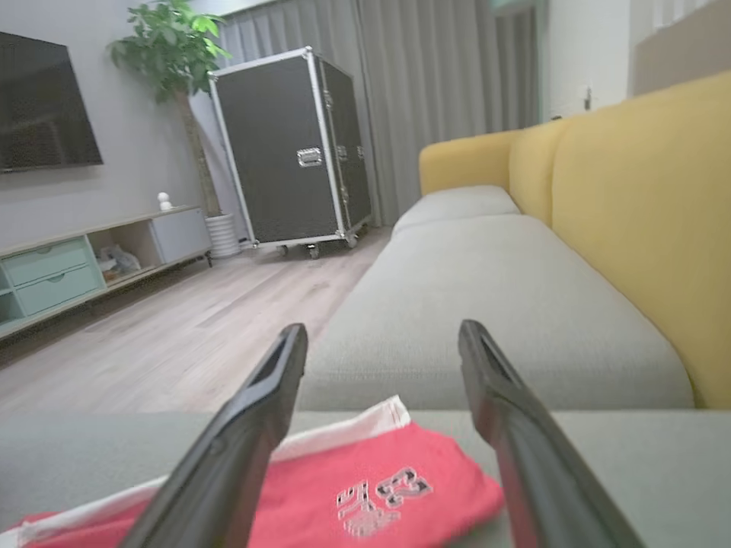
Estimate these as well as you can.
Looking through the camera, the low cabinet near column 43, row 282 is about 1.8 m away.
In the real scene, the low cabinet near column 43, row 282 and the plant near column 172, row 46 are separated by 1.9 m, point to point.
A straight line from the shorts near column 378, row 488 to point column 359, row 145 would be 3.2 m long.
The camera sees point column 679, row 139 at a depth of 0.5 m.
